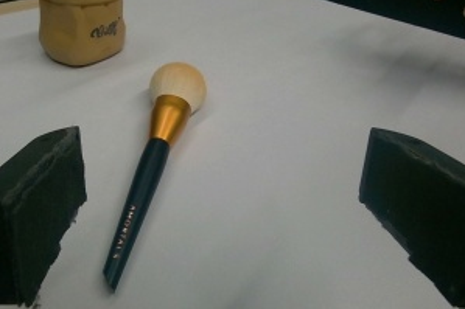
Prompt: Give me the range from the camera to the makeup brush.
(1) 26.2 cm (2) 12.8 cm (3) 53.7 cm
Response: (1) 26.2 cm

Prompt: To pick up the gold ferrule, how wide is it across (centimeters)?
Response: 2.5 cm

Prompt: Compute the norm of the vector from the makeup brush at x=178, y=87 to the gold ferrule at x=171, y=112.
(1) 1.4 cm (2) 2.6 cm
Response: (2) 2.6 cm

